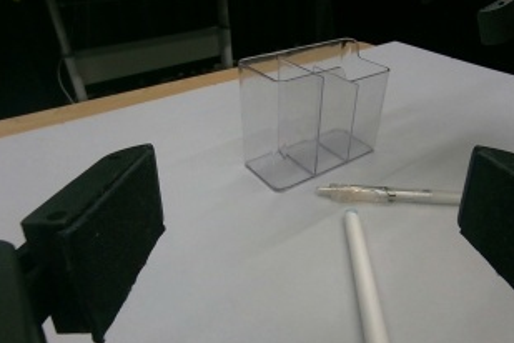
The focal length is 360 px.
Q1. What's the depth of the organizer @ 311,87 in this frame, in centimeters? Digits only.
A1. 27.7

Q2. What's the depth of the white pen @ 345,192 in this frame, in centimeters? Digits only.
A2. 30.9

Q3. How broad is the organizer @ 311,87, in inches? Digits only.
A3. 5.1

